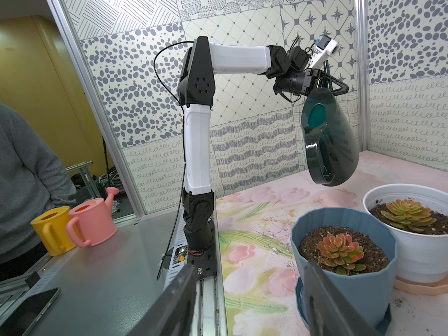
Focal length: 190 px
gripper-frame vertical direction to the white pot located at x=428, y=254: Down.
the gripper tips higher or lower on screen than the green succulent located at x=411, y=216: Lower.
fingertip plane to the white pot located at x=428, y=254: 4.7 in.
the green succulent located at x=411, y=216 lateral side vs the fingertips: Right.
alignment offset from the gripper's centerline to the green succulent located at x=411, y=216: Right 10.2 in; down 4.5 in.
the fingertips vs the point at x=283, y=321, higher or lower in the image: Higher.
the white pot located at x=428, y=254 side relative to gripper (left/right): Right.
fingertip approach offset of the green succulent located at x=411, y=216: 6.8 in.
